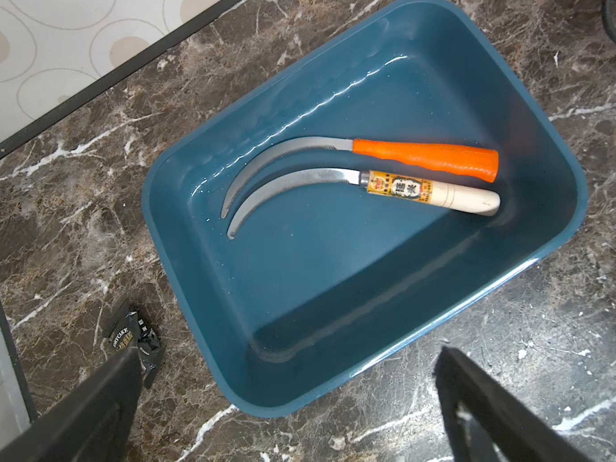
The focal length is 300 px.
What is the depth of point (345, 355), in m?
0.272
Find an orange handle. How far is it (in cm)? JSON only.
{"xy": [443, 157], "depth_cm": 30.9}
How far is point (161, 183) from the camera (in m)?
0.297
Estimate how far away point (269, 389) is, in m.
0.275
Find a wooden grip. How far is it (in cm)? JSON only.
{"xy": [455, 197], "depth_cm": 29.7}
